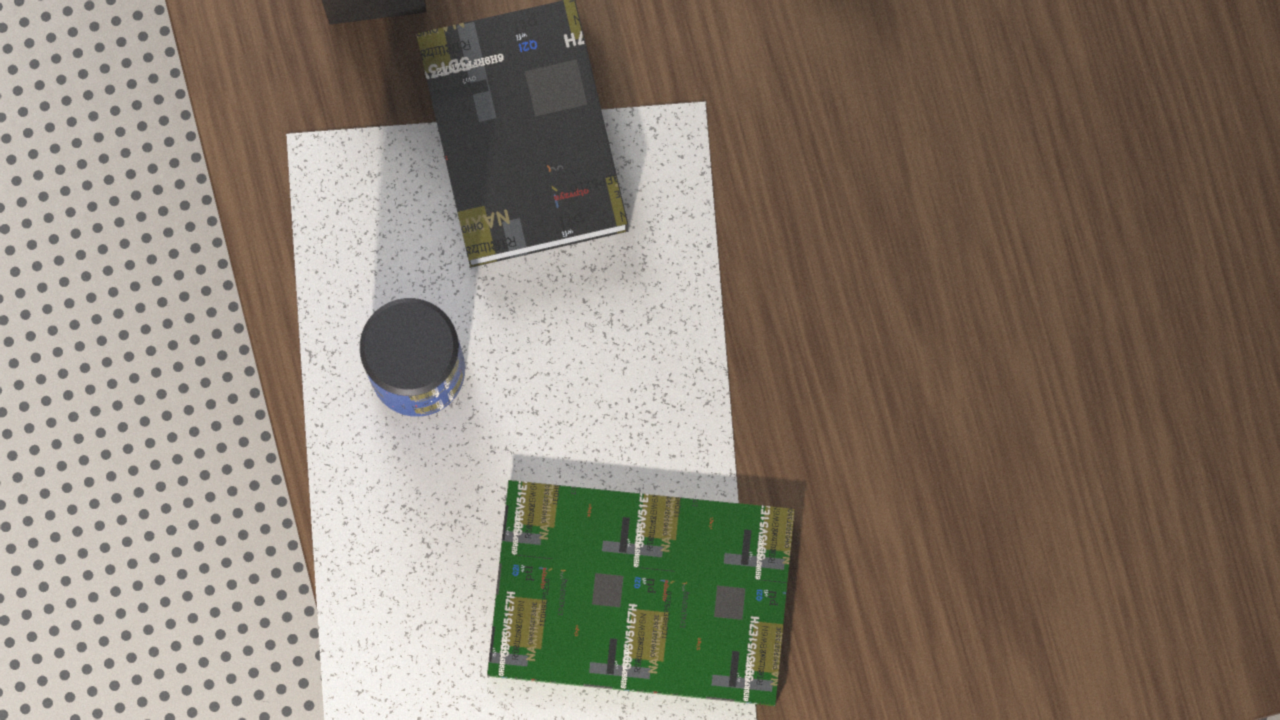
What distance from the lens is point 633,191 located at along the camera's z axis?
3.079 m

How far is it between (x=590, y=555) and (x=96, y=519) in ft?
2.665

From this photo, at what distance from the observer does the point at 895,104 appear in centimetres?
309.1

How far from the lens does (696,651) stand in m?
3.008

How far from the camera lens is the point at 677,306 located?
306.4 centimetres

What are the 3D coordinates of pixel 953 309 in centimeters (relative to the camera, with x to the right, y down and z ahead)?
(24.2, -3.9, 306.4)

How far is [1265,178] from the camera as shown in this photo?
10.104 ft

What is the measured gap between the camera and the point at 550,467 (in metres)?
3.044

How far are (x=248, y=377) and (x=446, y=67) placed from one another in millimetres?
718

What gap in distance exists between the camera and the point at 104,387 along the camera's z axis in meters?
3.706

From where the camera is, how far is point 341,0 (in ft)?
9.961

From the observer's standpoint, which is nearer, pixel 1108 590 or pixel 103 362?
pixel 1108 590

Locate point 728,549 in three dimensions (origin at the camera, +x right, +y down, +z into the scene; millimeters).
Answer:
(67, 144, 3021)

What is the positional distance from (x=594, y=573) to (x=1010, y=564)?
318mm

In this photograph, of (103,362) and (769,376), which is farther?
(103,362)

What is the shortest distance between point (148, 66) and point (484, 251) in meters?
0.818
